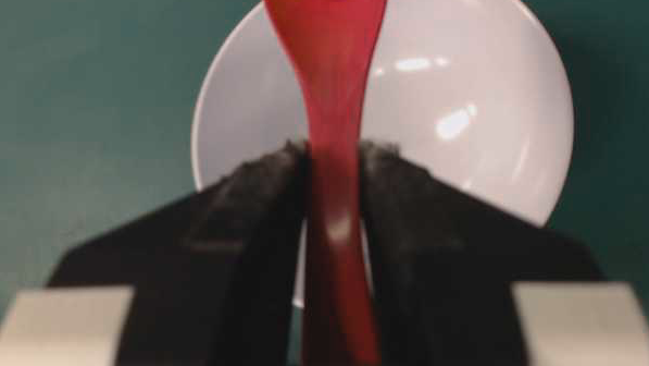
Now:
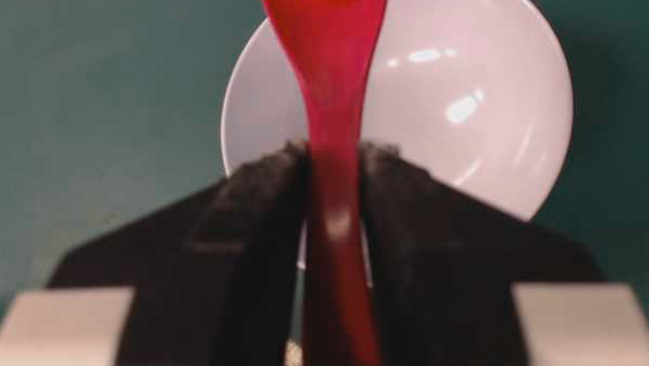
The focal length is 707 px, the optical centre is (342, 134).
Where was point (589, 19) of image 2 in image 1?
[587, 25]
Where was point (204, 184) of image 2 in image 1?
[179, 197]
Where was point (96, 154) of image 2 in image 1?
[62, 162]
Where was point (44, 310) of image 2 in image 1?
on the gripper
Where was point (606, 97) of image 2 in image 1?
[604, 109]
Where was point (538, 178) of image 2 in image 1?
[536, 198]
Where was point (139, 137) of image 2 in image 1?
[109, 145]
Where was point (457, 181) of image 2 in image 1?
hidden
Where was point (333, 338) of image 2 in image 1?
moved
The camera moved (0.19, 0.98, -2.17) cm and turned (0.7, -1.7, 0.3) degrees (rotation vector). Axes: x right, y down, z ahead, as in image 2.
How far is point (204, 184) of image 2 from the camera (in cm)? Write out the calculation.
In image 1: (179, 197)
Lens distortion: small
With the camera's turn undone = (179, 197) rotated by (-0.7, 1.7, -0.3) degrees = (201, 206)
Parallax in y = 206 − 184 = 22 px
Pixels from centre = 206 − 134 = 72 px
Depth = (focal length × move down − pixels from centre × move ahead) ÷ parallax = (707 × 0.98 − 72 × (-2.17)) ÷ 22 = (692.86 − (-156.24)) ÷ 22 = 849.1 ÷ 22 = 38.6 cm
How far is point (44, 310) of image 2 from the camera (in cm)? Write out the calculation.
In image 1: it moves with the camera, so can't triangulate
Depth ≈ 7.5 cm
